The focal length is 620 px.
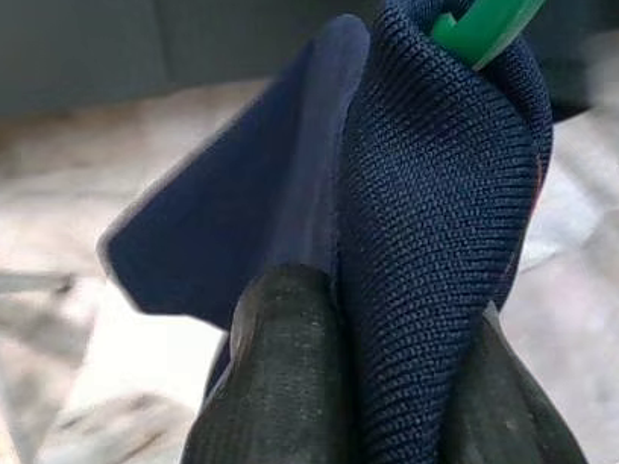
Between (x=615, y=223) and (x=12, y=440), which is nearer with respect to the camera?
(x=12, y=440)

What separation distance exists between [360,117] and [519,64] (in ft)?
0.062

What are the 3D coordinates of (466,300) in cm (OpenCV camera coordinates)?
(1.6, 0.7, 6.1)

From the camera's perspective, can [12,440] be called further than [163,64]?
No

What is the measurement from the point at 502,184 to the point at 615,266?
1.011m

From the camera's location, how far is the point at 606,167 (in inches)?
43.19

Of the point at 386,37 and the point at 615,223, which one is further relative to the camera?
the point at 615,223

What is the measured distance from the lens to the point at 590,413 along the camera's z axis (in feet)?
2.646

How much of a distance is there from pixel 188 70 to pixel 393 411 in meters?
0.890

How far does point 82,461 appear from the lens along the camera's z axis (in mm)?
767

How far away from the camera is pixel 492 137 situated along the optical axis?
0.065 meters

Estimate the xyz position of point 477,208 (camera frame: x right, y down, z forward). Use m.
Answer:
(0.018, -0.002, 0.064)

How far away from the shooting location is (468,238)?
0.206ft

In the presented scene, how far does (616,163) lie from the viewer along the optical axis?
1.105 meters

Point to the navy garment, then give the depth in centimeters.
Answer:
(434, 235), 6.3 centimeters

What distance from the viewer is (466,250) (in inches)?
2.46

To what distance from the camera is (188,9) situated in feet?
2.707

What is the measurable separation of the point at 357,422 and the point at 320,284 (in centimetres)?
2.2
